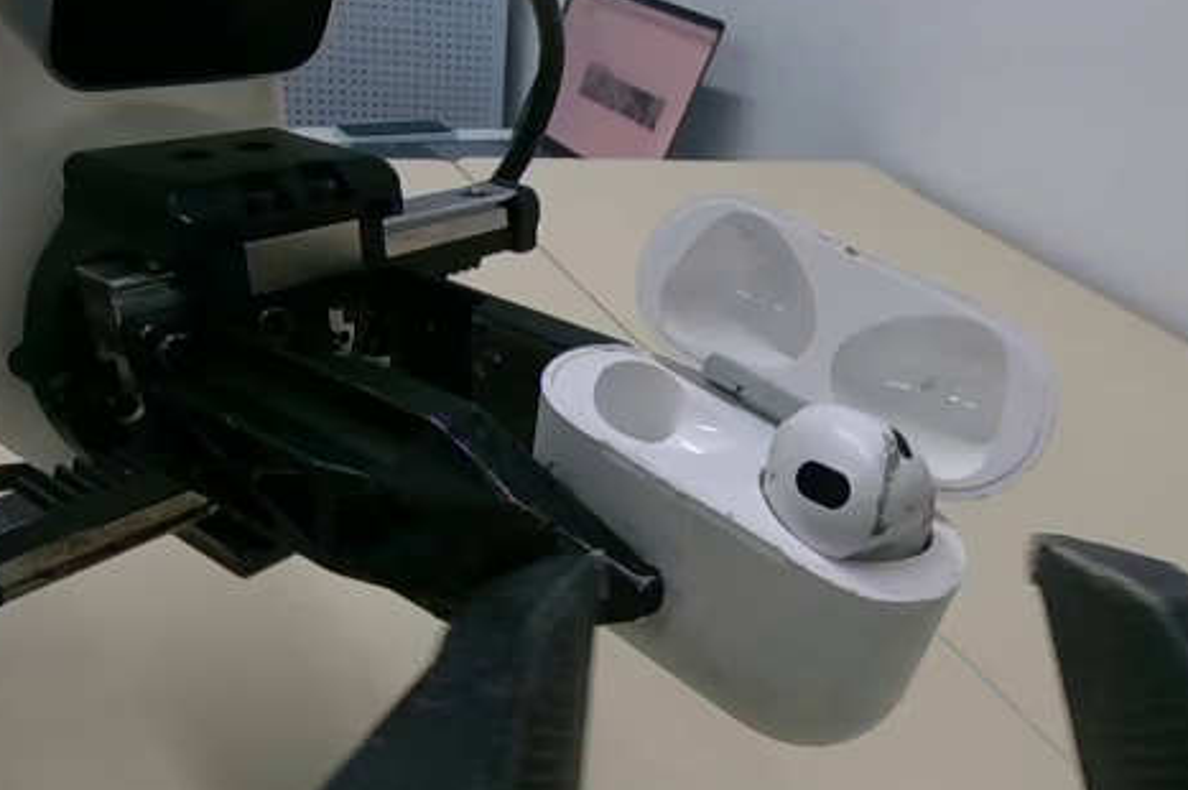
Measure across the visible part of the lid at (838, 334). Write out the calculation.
Physical span ≈ 5.6 cm
Opposite edges: (656, 236), (1044, 446)
Span in pixels = √((1044 − 656)² + (446 − 236)²) = 441 px
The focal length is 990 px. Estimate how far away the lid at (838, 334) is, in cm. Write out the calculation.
Distance from the camera = focal length × physical span ÷ span in pixels = 990 × 5.6 ÷ 441 = 12.6 cm
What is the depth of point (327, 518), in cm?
11.3
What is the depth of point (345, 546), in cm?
11.3
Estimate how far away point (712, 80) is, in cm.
107.5
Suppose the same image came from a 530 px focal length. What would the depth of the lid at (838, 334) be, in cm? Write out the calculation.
Distance from the camera = focal length × physical span ÷ span in pixels = 530 × 5.6 ÷ 441 = 6.7 cm
